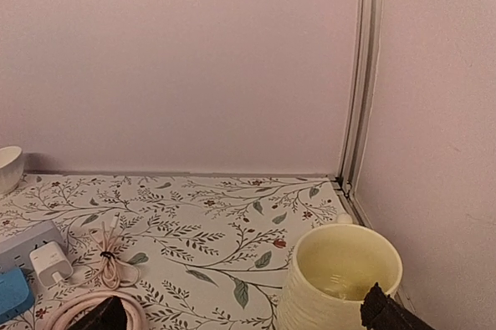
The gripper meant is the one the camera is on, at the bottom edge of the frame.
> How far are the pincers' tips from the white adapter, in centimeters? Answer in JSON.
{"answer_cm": 26.7}
